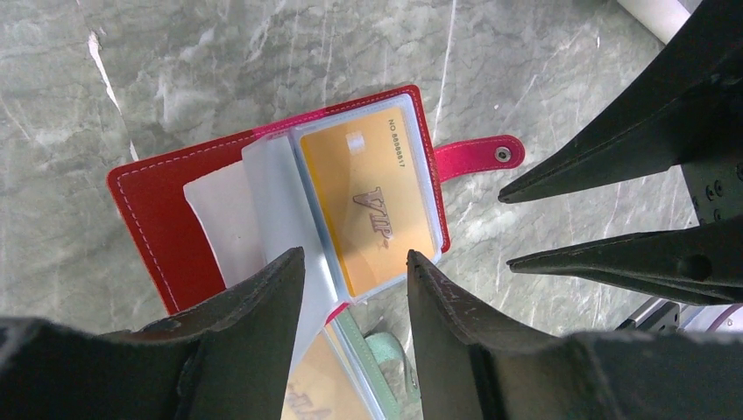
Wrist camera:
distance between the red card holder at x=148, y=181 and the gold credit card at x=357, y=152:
8.9 cm
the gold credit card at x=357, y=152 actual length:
8.5 cm
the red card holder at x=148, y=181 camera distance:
13.2 cm
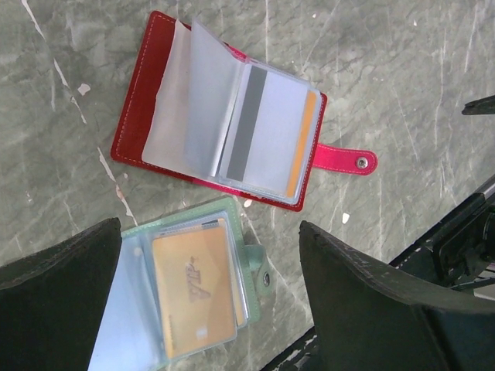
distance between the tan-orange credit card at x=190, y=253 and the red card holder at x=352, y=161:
15.6 cm
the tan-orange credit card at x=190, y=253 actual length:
8.6 cm
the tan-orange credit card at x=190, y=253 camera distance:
23.7 cm
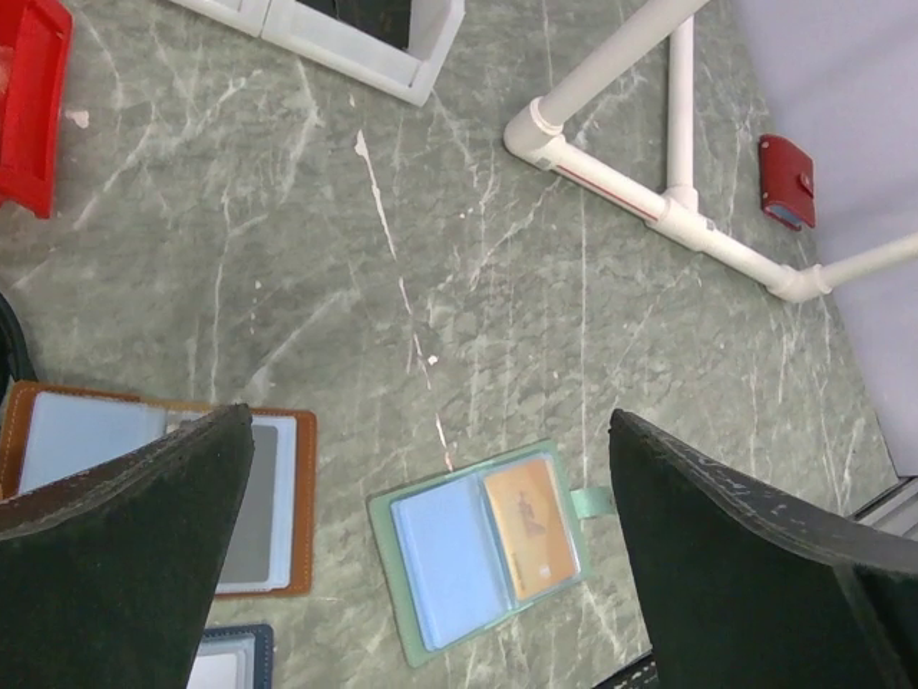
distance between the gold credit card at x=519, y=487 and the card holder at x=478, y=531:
4.7 cm
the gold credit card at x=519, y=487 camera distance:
43.9 cm
